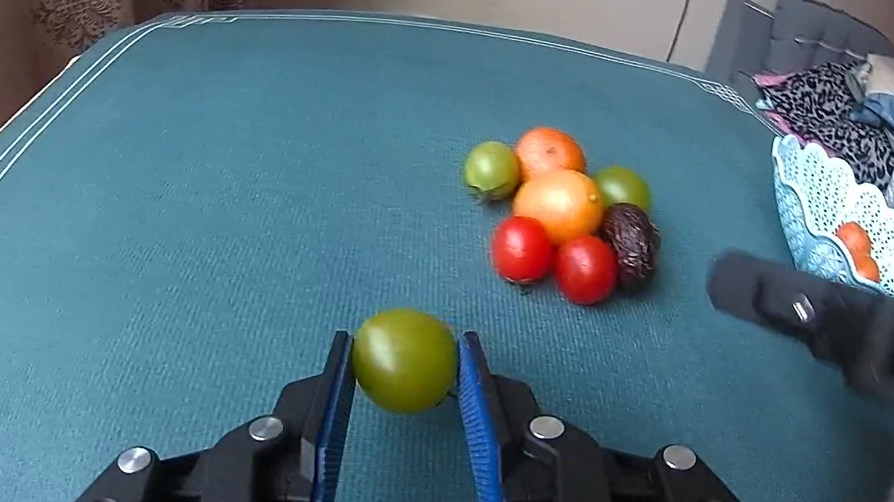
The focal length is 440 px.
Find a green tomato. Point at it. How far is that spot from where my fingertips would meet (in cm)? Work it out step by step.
Where the fingertips would meet: pixel (402, 351), depth ≈ 13.1 cm
Green tomato: pixel (404, 370), depth ≈ 11.0 cm
Forward = object depth - fingertip depth = 11.0 - 13.1 = -2.1 cm
Right of the fingertips ≈ 0.1 cm
Down from the fingertips ≈ 0.0 cm
Distance = √(forward² + right² + down²) = √((-2.1)² + 0.1² + 0.0²) = 2.1 cm
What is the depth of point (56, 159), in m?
0.204
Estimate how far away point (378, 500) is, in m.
0.115
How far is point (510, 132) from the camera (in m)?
0.278
